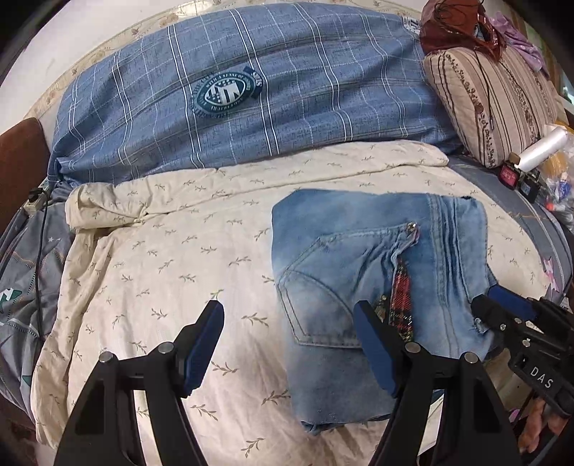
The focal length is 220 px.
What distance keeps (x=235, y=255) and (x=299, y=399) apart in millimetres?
180

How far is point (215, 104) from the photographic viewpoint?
14.04 inches

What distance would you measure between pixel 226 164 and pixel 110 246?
0.286 m

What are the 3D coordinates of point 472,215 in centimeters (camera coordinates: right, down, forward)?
(21.2, -3.5, 18.2)

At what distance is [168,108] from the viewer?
14.01 inches

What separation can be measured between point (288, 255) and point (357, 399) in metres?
0.144

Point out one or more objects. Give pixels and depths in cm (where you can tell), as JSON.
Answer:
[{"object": "brown headboard", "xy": [21, 161]}, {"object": "blue plaid duvet", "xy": [250, 93], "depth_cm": 37.1}, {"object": "cream leaf-print blanket", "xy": [179, 258], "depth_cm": 27.6}, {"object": "striped pillow", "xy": [492, 104]}]

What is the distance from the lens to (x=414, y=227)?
7.11 inches

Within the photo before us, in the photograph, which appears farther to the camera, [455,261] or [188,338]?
[455,261]

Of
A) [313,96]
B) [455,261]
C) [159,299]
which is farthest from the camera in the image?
[313,96]

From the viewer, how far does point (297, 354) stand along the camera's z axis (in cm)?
14.9

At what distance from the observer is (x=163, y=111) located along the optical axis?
355 millimetres

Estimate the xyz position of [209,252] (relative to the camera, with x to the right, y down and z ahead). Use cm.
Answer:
(-10.0, 0.8, 27.4)

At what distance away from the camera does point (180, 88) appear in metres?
0.351

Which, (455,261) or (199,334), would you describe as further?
(455,261)

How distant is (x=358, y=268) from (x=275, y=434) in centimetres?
15.8

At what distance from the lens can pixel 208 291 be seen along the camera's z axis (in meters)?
0.230

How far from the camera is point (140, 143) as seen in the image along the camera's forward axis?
0.337 m
